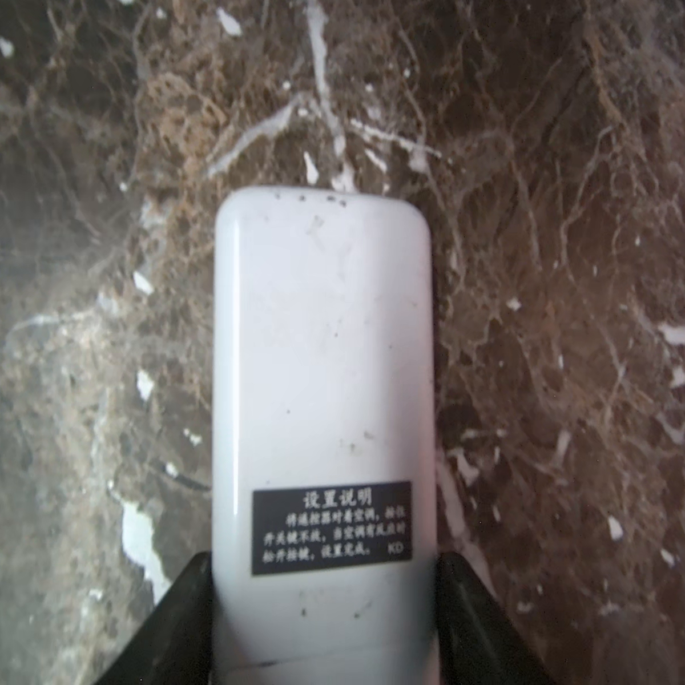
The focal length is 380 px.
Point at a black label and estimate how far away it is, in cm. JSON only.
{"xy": [335, 526], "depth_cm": 8.6}
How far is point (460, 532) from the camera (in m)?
0.111
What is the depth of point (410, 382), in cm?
9.2
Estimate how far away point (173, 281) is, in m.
0.107
